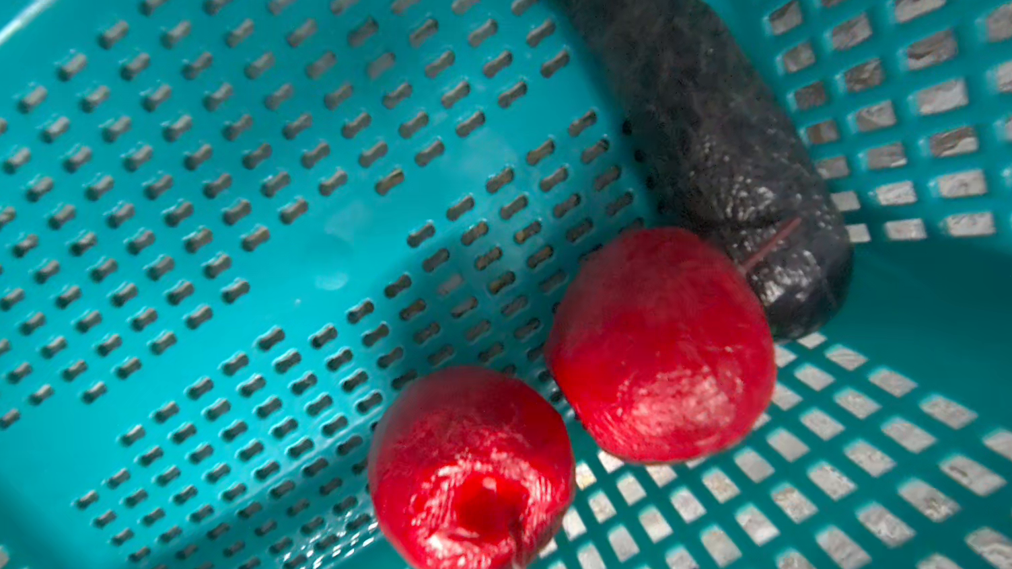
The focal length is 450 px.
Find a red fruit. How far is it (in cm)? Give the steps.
Position in the image: (472, 450)
Edges: (376, 430), (560, 519)
Span in pixels = sqrt((560 - 376)^2 + (519 - 430)^2) = 204 px
Actual span ≈ 5.7 cm
Distance from the camera = focal length * actual span / span in pixels = 450 * 5.7 / 204 = 12.6 cm
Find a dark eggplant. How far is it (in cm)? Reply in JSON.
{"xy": [741, 186], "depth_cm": 12.1}
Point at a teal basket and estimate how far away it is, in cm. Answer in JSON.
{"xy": [216, 192], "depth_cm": 14.3}
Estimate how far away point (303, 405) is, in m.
0.16
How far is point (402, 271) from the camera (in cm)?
15.2
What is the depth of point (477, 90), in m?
0.14
